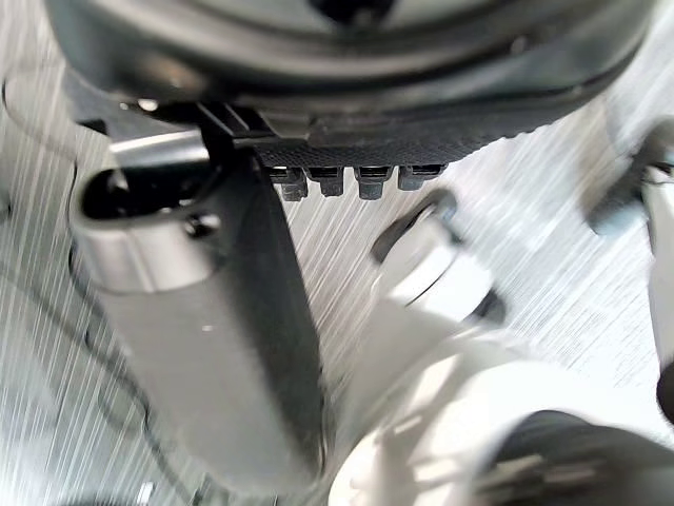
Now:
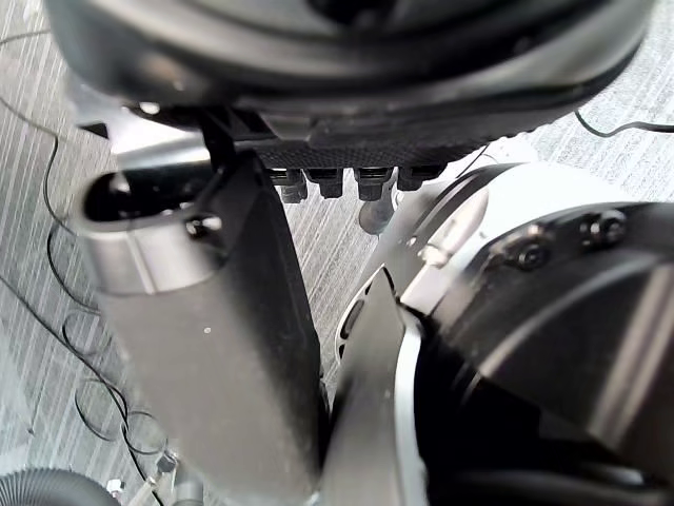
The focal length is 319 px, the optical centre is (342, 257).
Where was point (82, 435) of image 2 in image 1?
[106, 429]
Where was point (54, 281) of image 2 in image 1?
[75, 292]
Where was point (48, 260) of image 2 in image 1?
[70, 273]
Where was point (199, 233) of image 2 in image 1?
on the gripper
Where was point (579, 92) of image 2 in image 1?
on the gripper
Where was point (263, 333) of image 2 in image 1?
on the gripper
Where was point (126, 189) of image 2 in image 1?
on the gripper
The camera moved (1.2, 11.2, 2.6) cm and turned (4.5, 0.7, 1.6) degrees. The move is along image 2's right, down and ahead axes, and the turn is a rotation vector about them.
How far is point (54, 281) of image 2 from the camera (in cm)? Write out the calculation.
In image 1: (75, 292)
Lens distortion: small
With the camera's turn undone = (75, 292) rotated by (-4.5, -0.7, -1.6) degrees = (66, 326)
Shift in y = 326 - 281 = 45 px
Pixels from centre = 326 - 257 = 69 px
Depth = (focal length * move down - pixels from centre * move ahead) / shift = (319 * 11.2 - 69 * 2.6) / 45 = (3572.8 - 179.4) / 45 = 3393.4 / 45 = 75.4 cm
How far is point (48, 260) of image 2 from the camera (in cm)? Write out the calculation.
In image 1: (70, 273)
Lens distortion: small
With the camera's turn undone = (70, 273) rotated by (-4.5, -0.7, -1.6) degrees = (62, 306)
Shift in y = 306 - 260 = 46 px
Pixels from centre = 306 - 257 = 49 px
Depth = (focal length * move down - pixels from centre * move ahead) / shift = (319 * 11.2 - 49 * 2.6) / 46 = (3572.8 - 127.4) / 46 = 3445.4 / 46 = 74.9 cm
